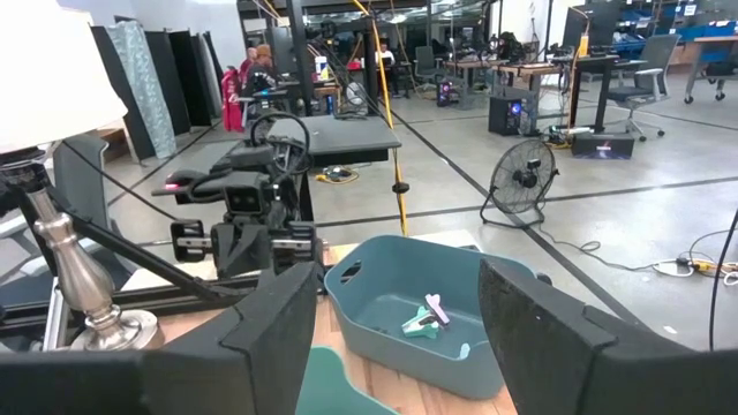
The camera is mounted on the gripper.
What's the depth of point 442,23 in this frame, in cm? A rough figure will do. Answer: 546 centimetres
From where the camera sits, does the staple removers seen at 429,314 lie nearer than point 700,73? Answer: Yes
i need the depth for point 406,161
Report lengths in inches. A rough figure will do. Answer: 166 inches
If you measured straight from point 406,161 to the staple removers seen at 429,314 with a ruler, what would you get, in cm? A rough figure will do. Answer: 371 centimetres
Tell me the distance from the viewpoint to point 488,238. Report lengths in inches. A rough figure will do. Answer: 101 inches
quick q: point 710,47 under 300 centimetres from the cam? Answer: No
